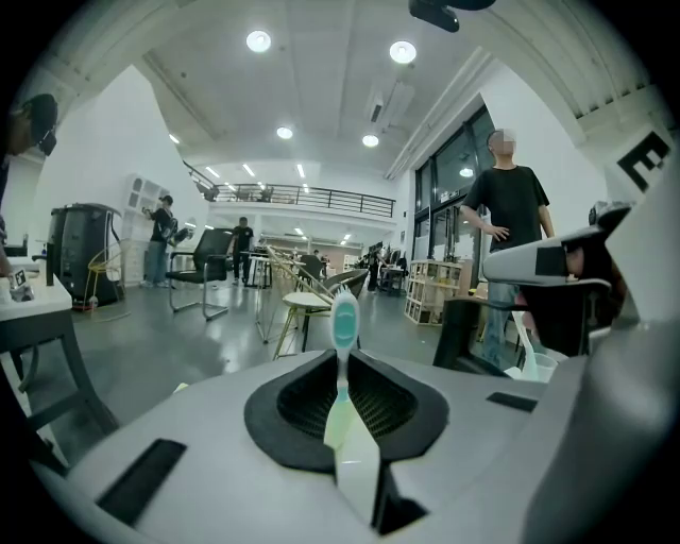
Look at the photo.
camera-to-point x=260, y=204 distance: 5.02 metres
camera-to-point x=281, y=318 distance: 1.71 metres
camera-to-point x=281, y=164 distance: 5.39 metres
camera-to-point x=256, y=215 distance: 5.13 metres
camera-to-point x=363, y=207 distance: 5.70 metres
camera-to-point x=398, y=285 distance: 4.46 metres
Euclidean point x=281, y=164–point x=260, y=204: 1.96 metres
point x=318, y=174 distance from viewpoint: 5.58 metres
